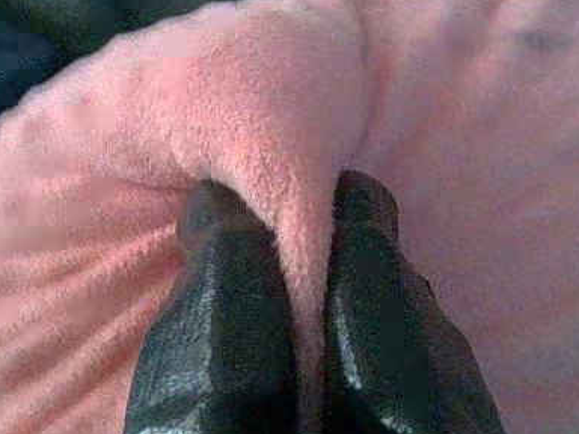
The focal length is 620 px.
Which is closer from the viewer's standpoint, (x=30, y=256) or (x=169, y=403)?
(x=169, y=403)

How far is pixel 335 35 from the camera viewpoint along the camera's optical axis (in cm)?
11.2

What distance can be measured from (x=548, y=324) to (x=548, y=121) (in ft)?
0.147

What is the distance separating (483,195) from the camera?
11.5 centimetres

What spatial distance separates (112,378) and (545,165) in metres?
0.088

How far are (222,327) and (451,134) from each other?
75 mm

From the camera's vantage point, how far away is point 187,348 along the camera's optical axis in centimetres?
6.2

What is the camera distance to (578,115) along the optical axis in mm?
122

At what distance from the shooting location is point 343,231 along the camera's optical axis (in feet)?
0.242

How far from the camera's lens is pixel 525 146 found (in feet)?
0.393

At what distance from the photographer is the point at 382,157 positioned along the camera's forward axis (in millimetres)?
114

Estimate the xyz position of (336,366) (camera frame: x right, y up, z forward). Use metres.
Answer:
(0.005, -0.015, 0.062)

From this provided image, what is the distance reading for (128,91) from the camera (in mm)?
119

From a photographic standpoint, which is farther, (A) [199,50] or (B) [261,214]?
(A) [199,50]

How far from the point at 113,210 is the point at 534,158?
8.2 centimetres

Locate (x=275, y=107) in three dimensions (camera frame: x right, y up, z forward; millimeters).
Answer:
(-2, 16, 87)

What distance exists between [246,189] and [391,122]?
0.151ft

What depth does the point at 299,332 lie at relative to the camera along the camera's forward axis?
0.222ft

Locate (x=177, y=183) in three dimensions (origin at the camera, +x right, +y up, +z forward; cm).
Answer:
(-2.0, 0.6, 10.9)

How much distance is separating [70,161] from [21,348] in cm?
4.0

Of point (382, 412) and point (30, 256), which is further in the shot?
point (30, 256)
